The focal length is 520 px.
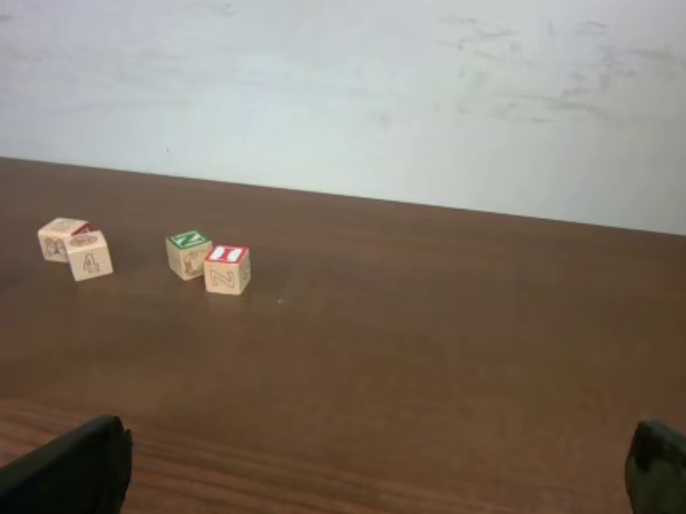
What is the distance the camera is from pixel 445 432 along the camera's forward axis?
320mm

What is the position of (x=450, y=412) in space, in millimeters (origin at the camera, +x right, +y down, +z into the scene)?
(70, 100, 334)

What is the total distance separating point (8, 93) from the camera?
0.663 m

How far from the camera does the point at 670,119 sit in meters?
0.525

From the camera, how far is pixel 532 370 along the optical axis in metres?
0.372

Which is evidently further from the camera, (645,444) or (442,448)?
(442,448)

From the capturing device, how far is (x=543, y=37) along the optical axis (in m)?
0.513

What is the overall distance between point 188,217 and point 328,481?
0.368m

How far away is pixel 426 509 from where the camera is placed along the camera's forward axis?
0.897 feet

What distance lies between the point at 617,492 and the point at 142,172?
0.622 metres

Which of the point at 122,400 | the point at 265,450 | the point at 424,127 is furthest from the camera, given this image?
the point at 424,127

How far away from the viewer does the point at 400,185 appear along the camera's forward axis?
0.622m

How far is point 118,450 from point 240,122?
56.9 centimetres

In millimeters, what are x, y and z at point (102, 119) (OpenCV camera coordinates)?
(-294, -169, 656)

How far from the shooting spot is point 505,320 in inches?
16.79

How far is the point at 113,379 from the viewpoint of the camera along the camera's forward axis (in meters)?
0.355

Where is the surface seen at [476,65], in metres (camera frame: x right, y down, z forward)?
(0.141, -0.203, 0.540)

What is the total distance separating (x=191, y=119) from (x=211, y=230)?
0.166 meters

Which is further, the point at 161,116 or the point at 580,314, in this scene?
the point at 161,116

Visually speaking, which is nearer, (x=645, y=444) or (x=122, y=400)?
(x=645, y=444)

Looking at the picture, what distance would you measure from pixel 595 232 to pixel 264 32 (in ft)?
1.417

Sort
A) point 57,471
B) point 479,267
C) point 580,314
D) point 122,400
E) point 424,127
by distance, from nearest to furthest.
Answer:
1. point 57,471
2. point 122,400
3. point 580,314
4. point 479,267
5. point 424,127

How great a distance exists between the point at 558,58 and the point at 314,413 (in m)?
0.429
